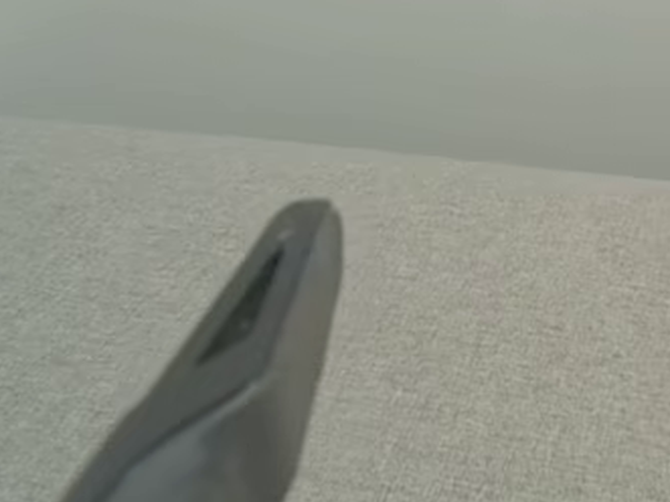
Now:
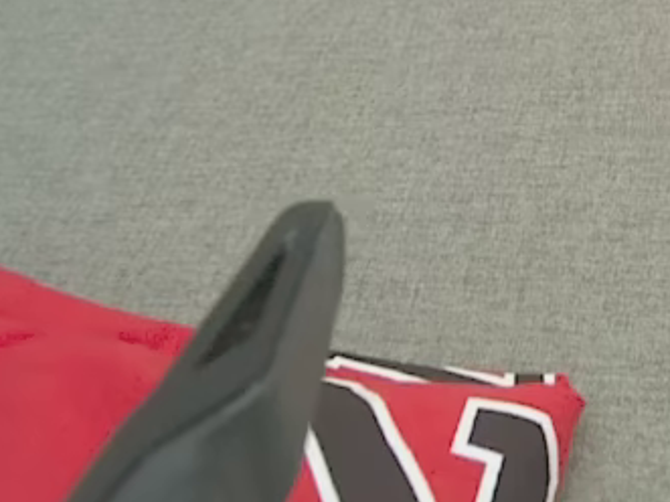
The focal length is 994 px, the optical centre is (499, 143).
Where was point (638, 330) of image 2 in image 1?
out of view
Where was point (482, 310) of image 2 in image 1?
out of view
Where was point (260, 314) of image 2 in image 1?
on the gripper
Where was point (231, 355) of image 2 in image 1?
on the gripper
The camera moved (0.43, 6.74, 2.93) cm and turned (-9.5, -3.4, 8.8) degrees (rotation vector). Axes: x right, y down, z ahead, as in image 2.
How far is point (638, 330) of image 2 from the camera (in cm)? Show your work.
Same point in image 1: out of view, so can't triangulate
Depth ~ 22.8 cm
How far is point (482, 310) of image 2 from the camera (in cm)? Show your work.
Same point in image 1: out of view, so can't triangulate
Depth ~ 24.1 cm
